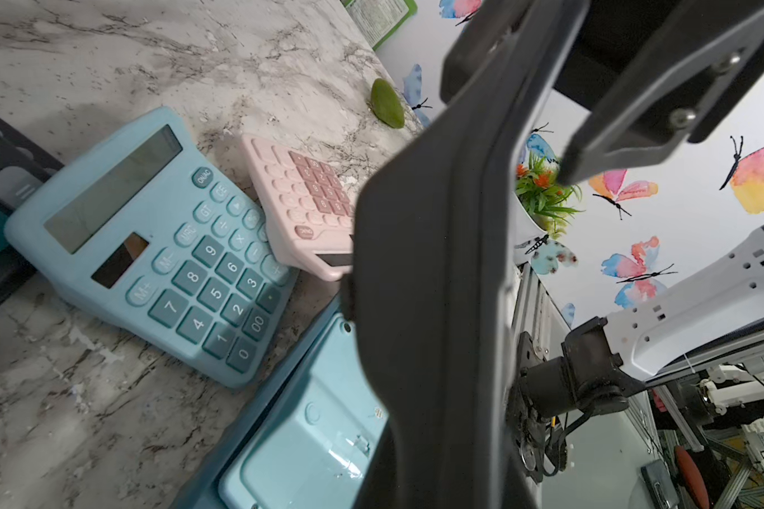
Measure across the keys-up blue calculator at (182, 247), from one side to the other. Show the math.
True size ≈ 11.4 cm
Edge pixels: (106, 320), (241, 192)
Apparent size = sqrt((241 - 106)^2 + (320 - 192)^2) = 186 px
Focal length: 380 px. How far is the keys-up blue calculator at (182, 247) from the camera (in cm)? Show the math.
Distance = focal length * true size / apparent size = 380 * 11.4 / 186 = 23.3 cm
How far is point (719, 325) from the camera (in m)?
0.363
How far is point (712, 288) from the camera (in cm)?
37.8
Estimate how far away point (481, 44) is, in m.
0.092
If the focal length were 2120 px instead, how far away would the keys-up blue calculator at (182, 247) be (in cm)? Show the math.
Distance = focal length * true size / apparent size = 2120 * 11.4 / 186 = 129.9 cm
